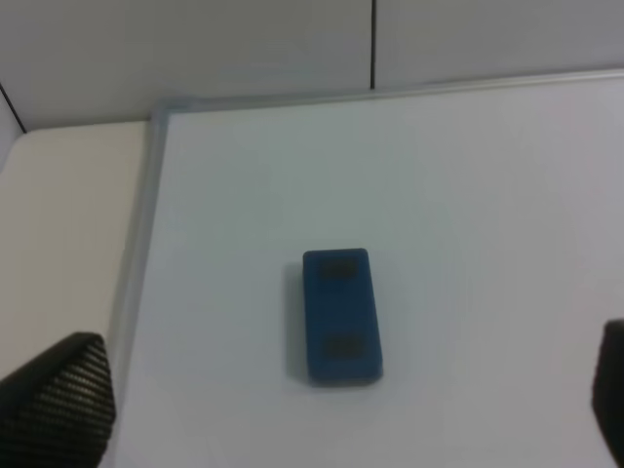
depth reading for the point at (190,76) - 63 centimeters
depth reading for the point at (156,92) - 64 centimeters
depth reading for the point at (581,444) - 41 centimeters
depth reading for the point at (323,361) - 43 centimeters
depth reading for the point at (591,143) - 59 centimeters
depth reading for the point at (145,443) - 42 centimeters
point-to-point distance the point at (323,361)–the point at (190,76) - 35 centimeters
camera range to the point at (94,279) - 52 centimeters
